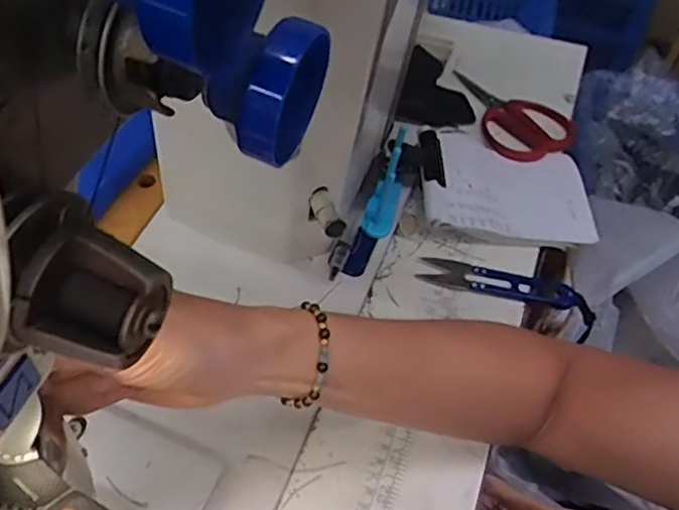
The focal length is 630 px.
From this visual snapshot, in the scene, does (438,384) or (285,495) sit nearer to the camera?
(438,384)

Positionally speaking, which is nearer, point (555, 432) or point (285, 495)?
point (555, 432)

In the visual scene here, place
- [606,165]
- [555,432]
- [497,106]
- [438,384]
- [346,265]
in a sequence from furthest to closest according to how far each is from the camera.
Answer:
[606,165]
[497,106]
[346,265]
[555,432]
[438,384]

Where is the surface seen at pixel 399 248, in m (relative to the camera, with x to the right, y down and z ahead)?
(0.049, -0.005, 0.511)

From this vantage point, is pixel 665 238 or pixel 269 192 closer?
pixel 269 192

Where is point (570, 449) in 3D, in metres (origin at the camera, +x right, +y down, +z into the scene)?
(0.130, 0.109, 0.351)

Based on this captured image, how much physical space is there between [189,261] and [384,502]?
0.21 meters

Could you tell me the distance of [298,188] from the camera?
41.3 centimetres

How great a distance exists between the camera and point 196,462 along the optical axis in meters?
0.39

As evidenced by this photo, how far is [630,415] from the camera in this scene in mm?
317

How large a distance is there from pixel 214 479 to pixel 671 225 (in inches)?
21.88

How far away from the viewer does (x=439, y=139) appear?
21.15 inches

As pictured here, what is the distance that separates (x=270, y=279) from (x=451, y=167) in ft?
0.59

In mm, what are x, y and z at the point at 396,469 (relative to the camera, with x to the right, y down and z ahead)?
(36, 137, 399)

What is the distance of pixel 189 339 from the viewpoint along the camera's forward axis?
23.4 centimetres

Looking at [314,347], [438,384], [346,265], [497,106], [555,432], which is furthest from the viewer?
[497,106]

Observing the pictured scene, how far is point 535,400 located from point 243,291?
0.22 meters

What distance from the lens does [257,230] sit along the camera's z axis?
44.6 centimetres

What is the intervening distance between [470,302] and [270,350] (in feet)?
0.83

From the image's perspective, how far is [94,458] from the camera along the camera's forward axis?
0.38 meters

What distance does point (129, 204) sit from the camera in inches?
20.06

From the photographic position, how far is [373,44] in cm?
33.0

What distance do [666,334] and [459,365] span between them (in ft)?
1.71
